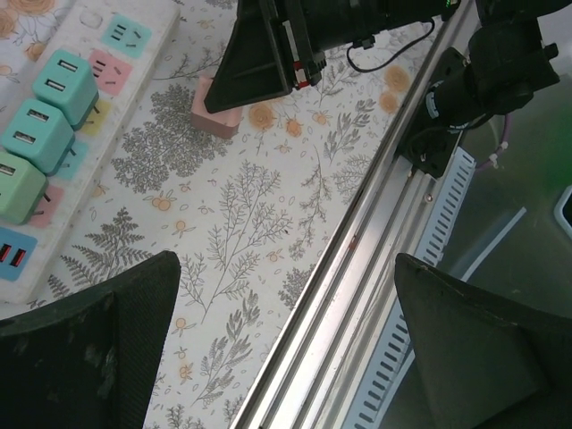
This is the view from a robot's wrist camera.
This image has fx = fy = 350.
**Tell me the distance from the camera to the aluminium rail seen at (x=375, y=241).**
About 15.9 in

**Is it the surface at (x=314, y=71) or the surface at (x=309, y=360) that's farther from the camera?**
The surface at (x=309, y=360)

**depth from camera for the surface at (x=88, y=248)**
About 11.8 in

**Find the distance between the surface at (x=231, y=293) and the camera.**
About 13.2 in

**Let me know the depth of the surface at (x=63, y=330).**
About 2.8 in

**Depth comparison between the surface at (x=65, y=265) and the surface at (x=438, y=312): which is farther?**
The surface at (x=65, y=265)

**In the actual world, the surface at (x=314, y=71) is how far from the aluminium rail seen at (x=375, y=241)?**
About 8.5 in

